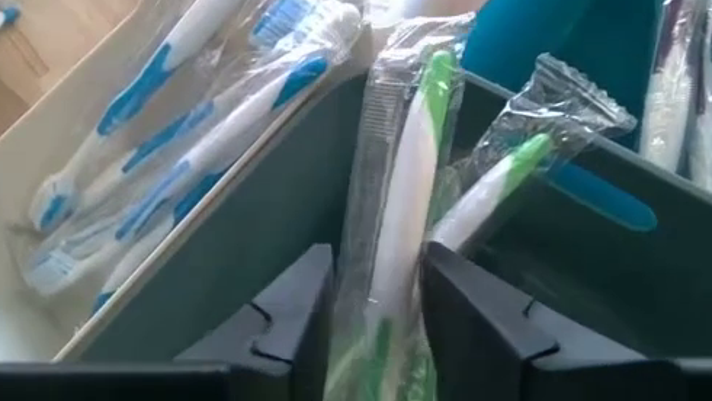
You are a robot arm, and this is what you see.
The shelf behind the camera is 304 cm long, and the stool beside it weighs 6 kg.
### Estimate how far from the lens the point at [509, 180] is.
12.3 centimetres

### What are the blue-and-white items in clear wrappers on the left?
Toothbrushes

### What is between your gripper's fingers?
A wrapped green-and-white toothbrush

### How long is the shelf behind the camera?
The shelf behind the camera is 304 cm long.

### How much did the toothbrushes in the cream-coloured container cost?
Can't tell from the photo

